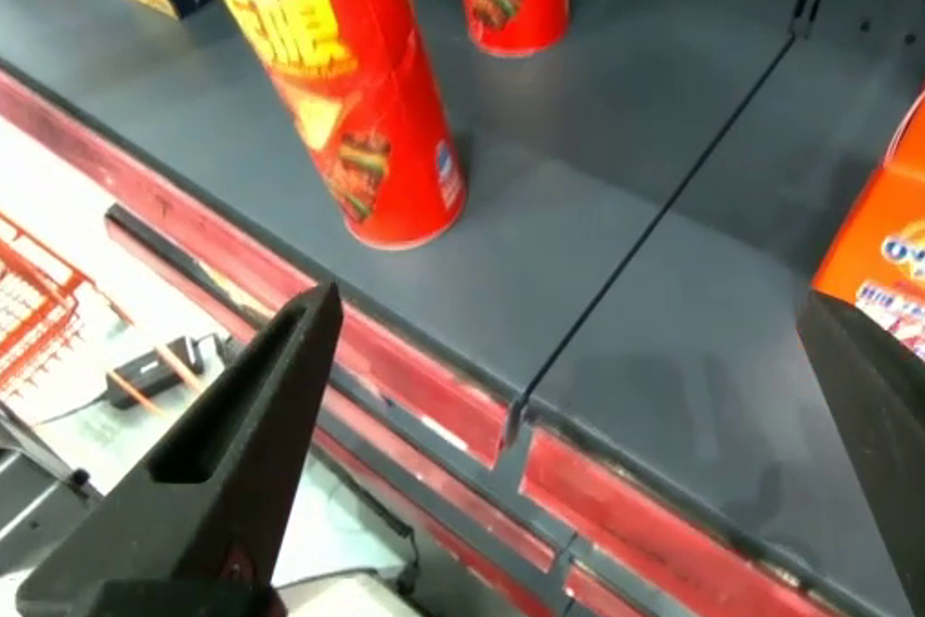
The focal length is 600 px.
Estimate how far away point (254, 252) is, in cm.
33.2
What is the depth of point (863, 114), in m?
0.339
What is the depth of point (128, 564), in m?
0.064
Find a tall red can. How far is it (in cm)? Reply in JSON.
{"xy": [334, 41], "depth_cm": 21.2}
